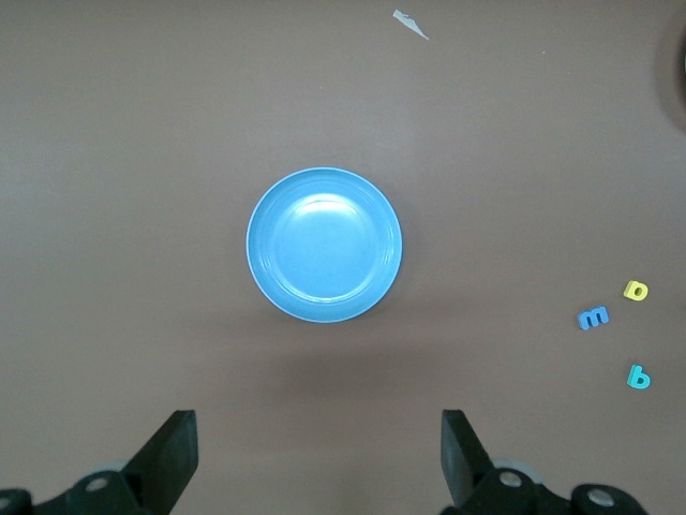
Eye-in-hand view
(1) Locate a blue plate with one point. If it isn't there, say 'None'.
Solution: [323, 246]
